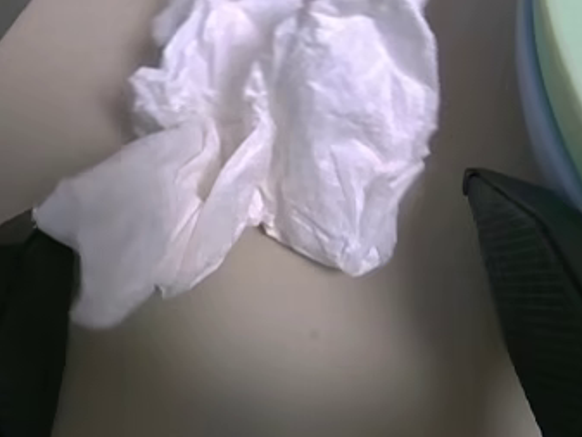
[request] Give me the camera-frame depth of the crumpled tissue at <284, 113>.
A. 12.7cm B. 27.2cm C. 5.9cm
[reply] A.
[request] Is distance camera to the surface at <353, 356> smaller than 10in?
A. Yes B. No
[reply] A.
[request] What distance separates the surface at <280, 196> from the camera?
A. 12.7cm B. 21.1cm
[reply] A.
